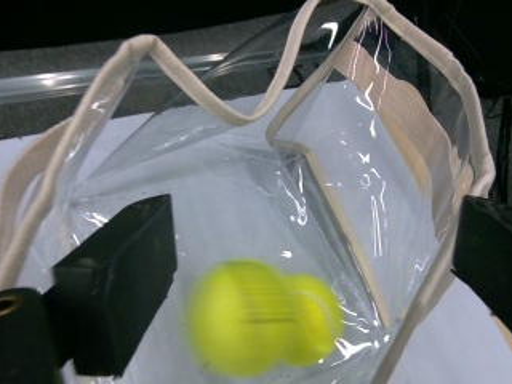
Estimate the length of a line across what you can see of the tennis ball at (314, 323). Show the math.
Physical size: about 5.9 cm
Edges: (312, 363), (317, 278)
Size in the image = sqrt((317 - 312)^2 + (363 - 278)^2) = 85 px
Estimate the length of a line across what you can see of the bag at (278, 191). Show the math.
Physical size: about 19.9 cm
Edges: (0, 191), (487, 191)
Size in the image = 487 - 0 = 487 px
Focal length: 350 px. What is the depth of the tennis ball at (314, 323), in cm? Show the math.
Distance = focal length * physical size / size in the image = 350 * 5.9 / 85 = 24.3 cm
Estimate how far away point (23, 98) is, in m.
1.057
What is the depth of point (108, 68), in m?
0.146
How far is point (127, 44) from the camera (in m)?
0.158
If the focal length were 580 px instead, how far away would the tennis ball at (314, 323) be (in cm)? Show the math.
Distance = focal length * physical size / size in the image = 580 * 5.9 / 85 = 40.3 cm
